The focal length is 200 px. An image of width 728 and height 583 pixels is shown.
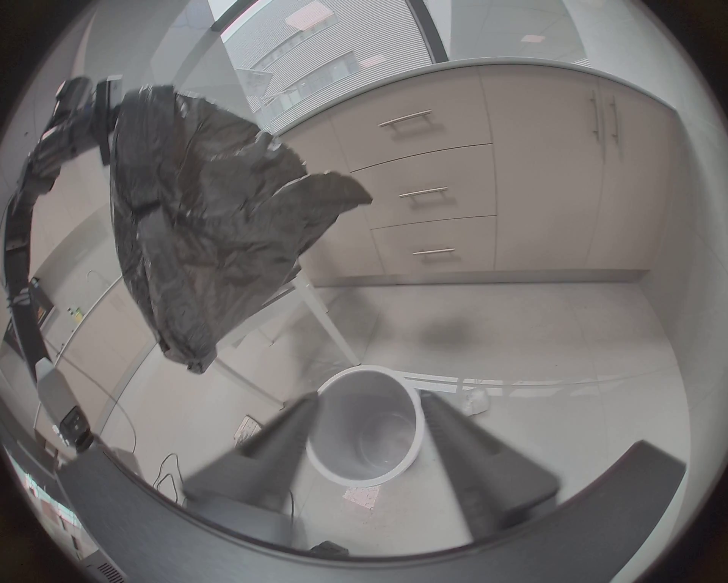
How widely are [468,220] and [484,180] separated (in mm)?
138

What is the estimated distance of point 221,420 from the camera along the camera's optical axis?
64.1 cm

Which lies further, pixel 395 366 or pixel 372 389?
pixel 395 366

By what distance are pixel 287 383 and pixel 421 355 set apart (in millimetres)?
531

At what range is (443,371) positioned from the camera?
56.5 centimetres

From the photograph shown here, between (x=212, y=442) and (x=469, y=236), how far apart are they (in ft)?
4.25

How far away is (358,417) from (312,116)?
0.91m

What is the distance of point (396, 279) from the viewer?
933 millimetres

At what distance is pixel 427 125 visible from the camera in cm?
42.6

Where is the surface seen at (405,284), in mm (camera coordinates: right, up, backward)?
(201, 33, -941)

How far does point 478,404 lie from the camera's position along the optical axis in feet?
1.37

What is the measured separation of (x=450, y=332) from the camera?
66.4 cm

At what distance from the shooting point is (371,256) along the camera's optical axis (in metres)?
0.82

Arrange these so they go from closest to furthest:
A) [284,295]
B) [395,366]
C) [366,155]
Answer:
[284,295] < [366,155] < [395,366]

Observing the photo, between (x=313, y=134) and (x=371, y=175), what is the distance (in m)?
0.24

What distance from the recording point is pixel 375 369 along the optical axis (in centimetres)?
37.7

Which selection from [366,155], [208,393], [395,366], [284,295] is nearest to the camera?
[284,295]

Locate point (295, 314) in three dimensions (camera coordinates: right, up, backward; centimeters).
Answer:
(-38.1, -13.0, -104.5)

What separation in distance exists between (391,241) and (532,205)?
504 mm

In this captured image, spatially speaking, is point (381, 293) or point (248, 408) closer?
point (248, 408)

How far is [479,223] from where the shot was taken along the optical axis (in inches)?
22.25

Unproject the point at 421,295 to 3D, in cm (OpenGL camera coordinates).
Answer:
(25.4, -1.9, -85.1)

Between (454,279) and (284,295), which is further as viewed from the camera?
(454,279)
